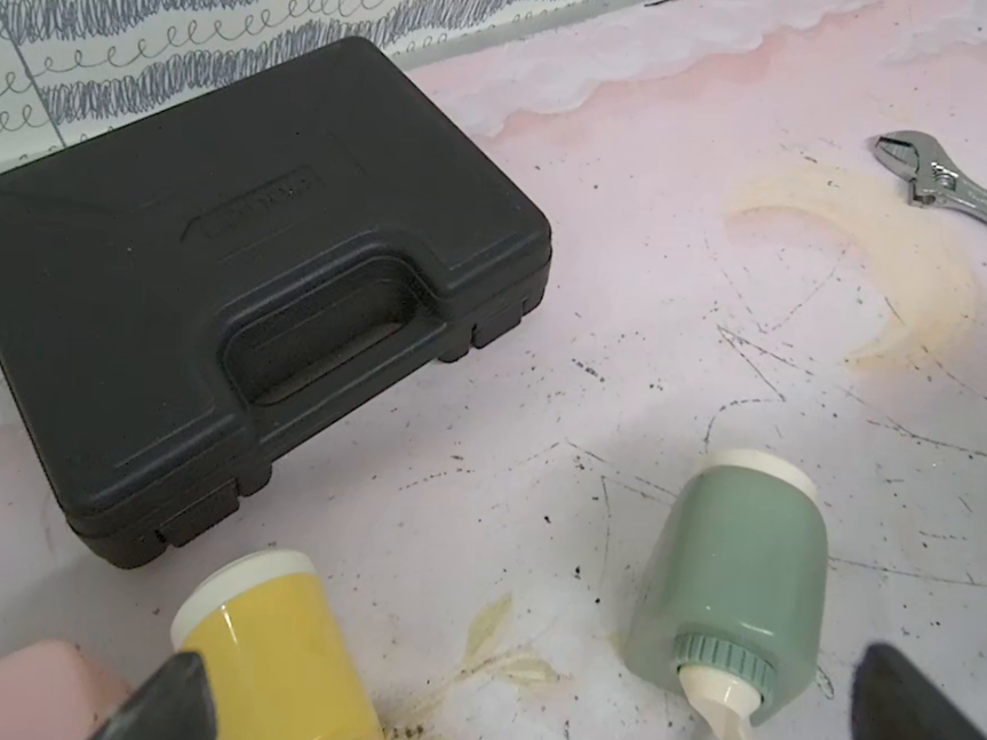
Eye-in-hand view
Let me know the depth of the pale yellow moon near 942,275. Measure in cm. Number only.
45.4
Do you know how wide the black case near 247,292 is, in cm? Number only.
22.8
depth from camera for the black case near 247,292
Measure in cm. Number only.
33.4
